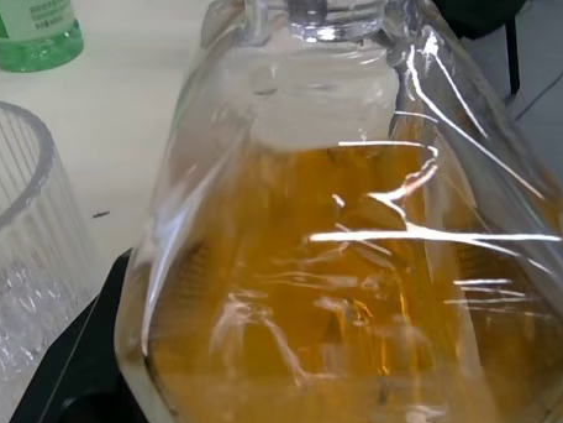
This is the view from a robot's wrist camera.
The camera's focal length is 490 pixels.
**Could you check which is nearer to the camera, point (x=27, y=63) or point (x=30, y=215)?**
point (x=30, y=215)

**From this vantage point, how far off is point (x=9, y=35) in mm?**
306 mm

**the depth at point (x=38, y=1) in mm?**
301 mm

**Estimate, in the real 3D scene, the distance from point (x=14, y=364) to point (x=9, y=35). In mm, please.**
268 mm

